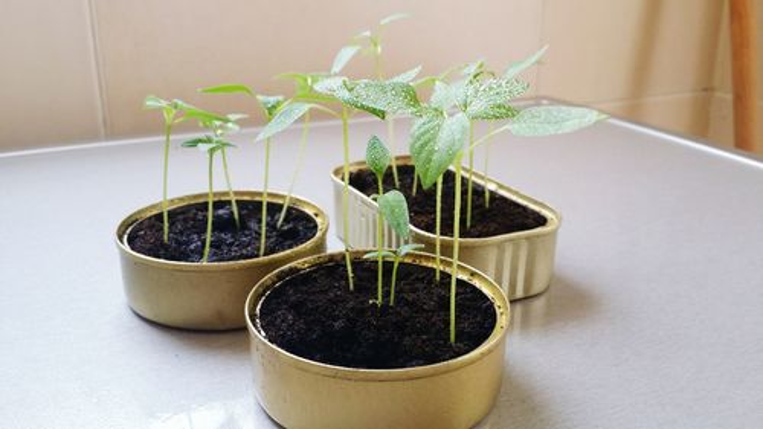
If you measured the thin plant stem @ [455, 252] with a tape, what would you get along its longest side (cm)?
about 6.2 centimetres

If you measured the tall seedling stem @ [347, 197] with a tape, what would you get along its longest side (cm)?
about 6.7 centimetres

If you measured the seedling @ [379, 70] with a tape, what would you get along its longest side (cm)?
about 7.5 centimetres

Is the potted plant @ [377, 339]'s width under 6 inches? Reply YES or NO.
YES

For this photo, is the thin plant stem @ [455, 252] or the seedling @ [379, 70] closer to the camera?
the thin plant stem

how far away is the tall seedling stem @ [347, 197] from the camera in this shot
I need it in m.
about 0.419 metres

